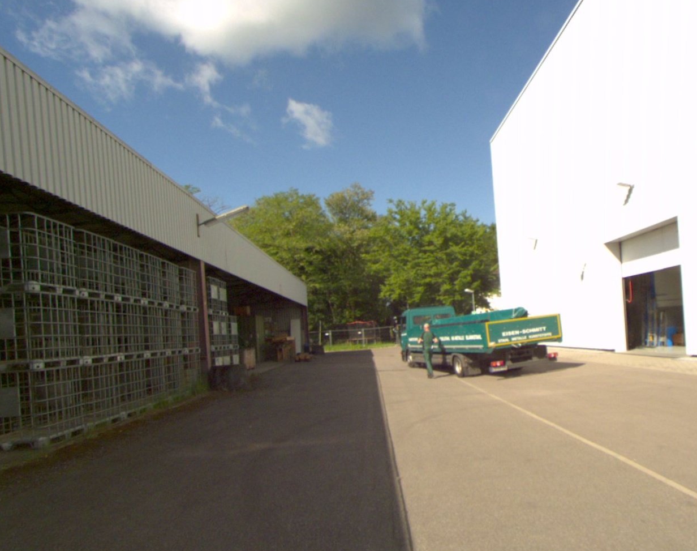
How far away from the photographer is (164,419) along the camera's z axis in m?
11.4

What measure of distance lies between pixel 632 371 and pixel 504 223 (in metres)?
22.0

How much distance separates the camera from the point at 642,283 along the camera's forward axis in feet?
71.4

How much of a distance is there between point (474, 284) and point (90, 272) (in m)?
43.9

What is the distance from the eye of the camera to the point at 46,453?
25.9 ft

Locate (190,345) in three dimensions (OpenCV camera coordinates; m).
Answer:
(-4.41, 2.09, 15.58)

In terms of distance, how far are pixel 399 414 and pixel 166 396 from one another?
19.4 ft

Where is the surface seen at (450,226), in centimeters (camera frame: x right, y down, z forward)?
(1065, -495, 5233)

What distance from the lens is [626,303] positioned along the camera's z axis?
21.6m

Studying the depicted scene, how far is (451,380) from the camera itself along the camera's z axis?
54.3ft

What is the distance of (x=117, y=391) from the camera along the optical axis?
1150cm

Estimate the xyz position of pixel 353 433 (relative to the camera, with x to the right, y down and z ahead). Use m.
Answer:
(0.14, 2.65, 8.48)

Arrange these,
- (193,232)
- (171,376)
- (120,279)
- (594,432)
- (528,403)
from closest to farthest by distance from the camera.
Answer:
(594,432) < (528,403) < (120,279) < (171,376) < (193,232)

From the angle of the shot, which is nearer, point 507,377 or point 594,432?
point 594,432

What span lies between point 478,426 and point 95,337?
7.33 meters

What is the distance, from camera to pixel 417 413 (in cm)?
1001

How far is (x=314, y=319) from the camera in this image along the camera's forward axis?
5271 centimetres

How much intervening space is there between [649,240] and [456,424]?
13.1 metres

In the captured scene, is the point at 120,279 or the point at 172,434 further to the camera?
the point at 120,279

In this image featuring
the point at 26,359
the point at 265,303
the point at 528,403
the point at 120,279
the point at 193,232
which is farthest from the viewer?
the point at 265,303

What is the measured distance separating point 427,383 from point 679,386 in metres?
7.53

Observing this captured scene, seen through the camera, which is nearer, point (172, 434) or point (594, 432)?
point (594, 432)

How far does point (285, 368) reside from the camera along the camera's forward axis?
26.2 metres
